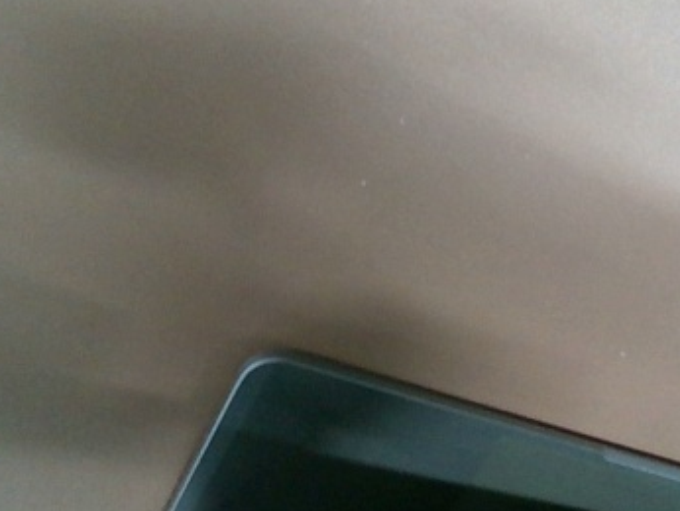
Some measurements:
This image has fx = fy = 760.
What distance is the surface at [423, 227] from the camera at? In mm, please. Answer in a sentence.
=> From where the picture was taken, the surface at [423, 227] is about 203 millimetres away.
what depth is the surface at [549, 111] at
In mm, please. Answer in a sentence.
=> The distance from the camera to the surface at [549, 111] comes out to 193 millimetres.
What's the as-the-crow-flies distance from the surface at [657, 472] to the surface at [549, 111]? In mm, please. Answer in a sentence.
=> The actual distance between the surface at [657, 472] and the surface at [549, 111] is close to 146 millimetres.
Can you tell how far the surface at [582, 236] is from the camera? In mm, please. Answer in a sentence.
=> From the viewpoint of this photo, the surface at [582, 236] is 214 millimetres away.
Range to the surface at [339, 364]? In mm, please. Answer in a sentence.
=> Seen from the camera, the surface at [339, 364] lies at a depth of 218 millimetres.
Let me know the depth of the surface at [657, 472]. In mm, please. Answer in a sentence.
=> From where the picture was taken, the surface at [657, 472] is about 260 millimetres away.
Distance from camera: which is greater, the surface at [468, 61] or the surface at [623, 478]? Answer in a sentence.
=> In this photo, of the surface at [468, 61] and the surface at [623, 478], the more distant one is the surface at [623, 478].
